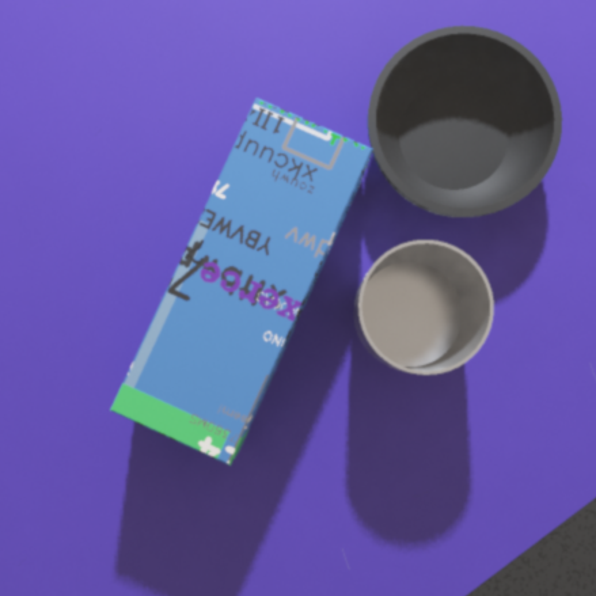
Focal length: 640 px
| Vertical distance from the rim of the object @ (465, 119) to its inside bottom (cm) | 2.2 |
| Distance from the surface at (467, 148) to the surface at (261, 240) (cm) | 12.5 |
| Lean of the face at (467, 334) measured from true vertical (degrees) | 3 |
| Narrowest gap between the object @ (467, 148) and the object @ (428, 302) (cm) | 1.9 |
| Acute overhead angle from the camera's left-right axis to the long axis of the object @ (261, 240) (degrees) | 66 |
